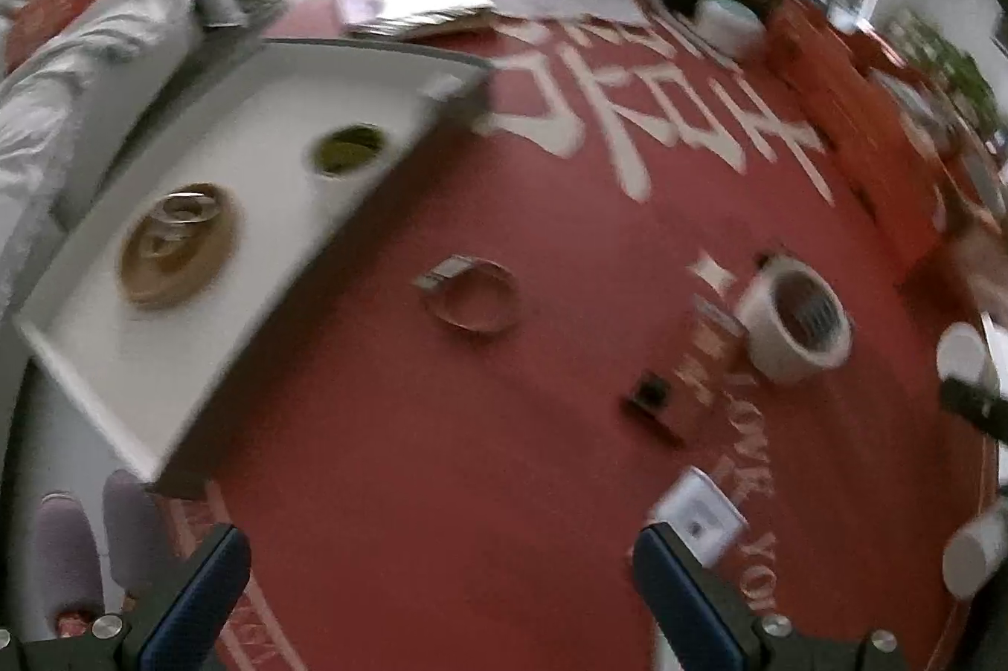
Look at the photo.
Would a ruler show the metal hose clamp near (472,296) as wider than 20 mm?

yes

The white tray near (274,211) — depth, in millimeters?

230 mm

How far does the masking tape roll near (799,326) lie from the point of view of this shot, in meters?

0.18 m

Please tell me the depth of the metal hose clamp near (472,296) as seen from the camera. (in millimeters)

202 mm

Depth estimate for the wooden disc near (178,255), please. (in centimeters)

21 cm

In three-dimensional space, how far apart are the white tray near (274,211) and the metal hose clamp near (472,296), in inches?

5 in

